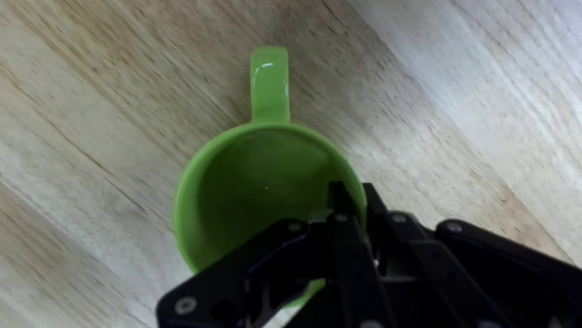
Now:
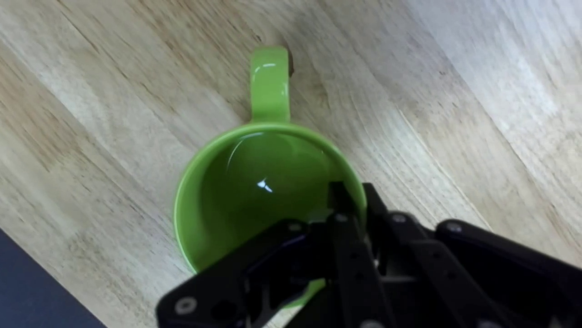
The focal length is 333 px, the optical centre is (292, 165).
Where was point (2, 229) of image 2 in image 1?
out of view
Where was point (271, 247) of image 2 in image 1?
on the gripper
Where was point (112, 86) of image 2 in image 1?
[163, 246]
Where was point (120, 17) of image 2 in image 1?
[169, 176]
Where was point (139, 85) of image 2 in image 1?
hidden
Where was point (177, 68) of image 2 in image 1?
hidden
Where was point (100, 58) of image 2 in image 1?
[149, 219]
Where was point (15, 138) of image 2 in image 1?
[56, 308]
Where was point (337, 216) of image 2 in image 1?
on the gripper
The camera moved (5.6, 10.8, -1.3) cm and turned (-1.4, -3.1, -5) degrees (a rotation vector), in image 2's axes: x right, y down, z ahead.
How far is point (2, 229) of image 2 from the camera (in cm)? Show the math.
Same point in image 1: out of view, so can't triangulate
Depth by eye: about 29.3 cm
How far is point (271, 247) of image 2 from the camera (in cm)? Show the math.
Same point in image 1: it moves with the camera, so can't triangulate
Depth by eye: about 10.8 cm
